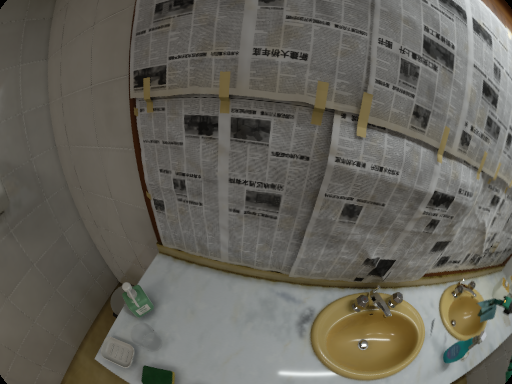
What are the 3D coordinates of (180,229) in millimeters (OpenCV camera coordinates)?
(-275, 137, 645)

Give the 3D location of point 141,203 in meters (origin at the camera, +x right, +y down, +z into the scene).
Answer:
(-0.461, 0.046, 0.667)

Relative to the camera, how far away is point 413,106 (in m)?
0.30

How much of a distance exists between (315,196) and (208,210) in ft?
1.05

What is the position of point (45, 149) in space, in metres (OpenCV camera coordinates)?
(-1.143, -0.231, 0.546)

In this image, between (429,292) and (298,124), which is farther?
(429,292)

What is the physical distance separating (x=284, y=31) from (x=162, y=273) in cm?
88.1

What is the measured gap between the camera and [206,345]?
1.469ft

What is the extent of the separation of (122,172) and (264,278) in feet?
2.30

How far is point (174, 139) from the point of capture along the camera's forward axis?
0.47m

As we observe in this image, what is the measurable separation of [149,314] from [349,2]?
3.457 feet

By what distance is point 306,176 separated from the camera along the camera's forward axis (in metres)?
0.46

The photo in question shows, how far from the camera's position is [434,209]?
39.0cm

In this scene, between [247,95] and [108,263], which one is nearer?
[247,95]

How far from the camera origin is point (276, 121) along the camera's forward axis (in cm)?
41.0

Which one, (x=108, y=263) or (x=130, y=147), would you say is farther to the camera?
(x=108, y=263)

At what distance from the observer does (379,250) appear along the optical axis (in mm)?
514

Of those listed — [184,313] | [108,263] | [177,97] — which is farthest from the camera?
[108,263]

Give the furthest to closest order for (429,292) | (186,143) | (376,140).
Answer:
(429,292) → (186,143) → (376,140)

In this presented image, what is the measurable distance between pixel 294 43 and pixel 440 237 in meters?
0.78

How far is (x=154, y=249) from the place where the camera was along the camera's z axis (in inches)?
32.03

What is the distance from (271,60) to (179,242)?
2.233 feet

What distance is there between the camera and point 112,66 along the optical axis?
1.312 ft
